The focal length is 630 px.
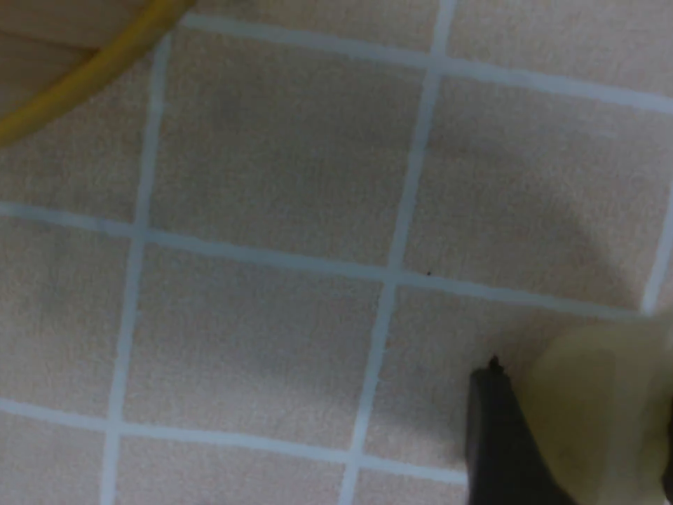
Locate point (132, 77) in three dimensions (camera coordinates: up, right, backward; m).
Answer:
(0.034, -0.040, -0.124)

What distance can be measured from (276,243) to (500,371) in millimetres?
54

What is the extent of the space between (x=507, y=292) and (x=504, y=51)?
48 millimetres

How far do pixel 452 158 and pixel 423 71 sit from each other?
0.058 ft

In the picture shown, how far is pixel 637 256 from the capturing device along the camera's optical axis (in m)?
0.130

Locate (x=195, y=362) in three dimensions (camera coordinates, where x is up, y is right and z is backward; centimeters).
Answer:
(-2.3, -3.0, -13.3)

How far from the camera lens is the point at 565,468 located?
12.2 centimetres

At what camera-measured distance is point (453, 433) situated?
0.448ft

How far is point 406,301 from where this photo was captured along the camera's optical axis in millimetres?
132

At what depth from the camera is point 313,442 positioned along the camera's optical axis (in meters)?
0.137

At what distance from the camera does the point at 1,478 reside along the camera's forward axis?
0.138 m

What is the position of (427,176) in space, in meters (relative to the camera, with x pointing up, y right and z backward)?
(0.015, 0.018, -0.127)

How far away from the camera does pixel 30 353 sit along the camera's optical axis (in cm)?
13.3

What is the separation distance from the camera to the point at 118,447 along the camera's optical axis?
0.449 feet

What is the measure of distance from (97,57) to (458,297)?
82 mm

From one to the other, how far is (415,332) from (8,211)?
0.284ft

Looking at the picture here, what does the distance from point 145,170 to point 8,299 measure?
40 millimetres

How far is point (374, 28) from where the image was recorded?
0.403ft
